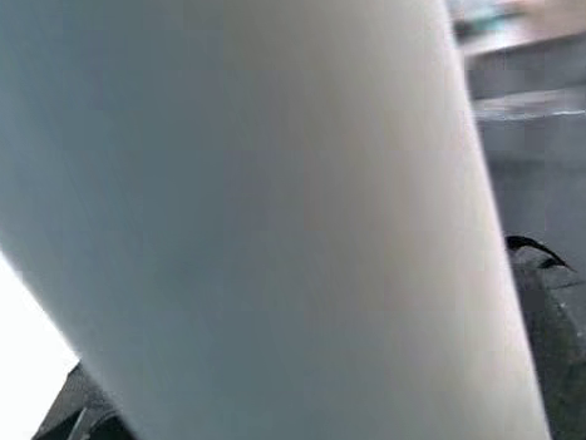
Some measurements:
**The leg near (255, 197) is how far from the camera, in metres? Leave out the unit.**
0.06

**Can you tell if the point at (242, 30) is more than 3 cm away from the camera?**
yes

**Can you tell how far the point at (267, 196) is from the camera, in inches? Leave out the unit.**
2

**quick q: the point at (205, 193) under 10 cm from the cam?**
yes

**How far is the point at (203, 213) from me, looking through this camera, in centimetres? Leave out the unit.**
6

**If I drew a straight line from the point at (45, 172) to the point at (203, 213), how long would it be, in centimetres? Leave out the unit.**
2

